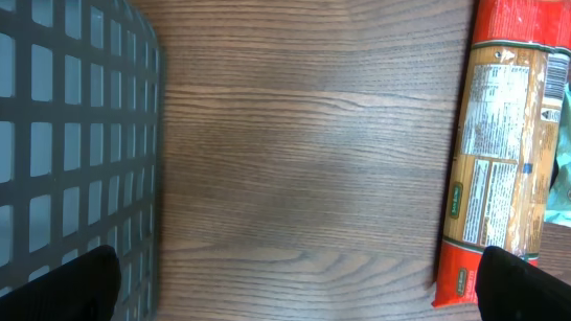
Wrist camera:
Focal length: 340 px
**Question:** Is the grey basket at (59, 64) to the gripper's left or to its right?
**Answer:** left

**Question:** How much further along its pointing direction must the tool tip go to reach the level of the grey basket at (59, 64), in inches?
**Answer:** roughly 4.7 in

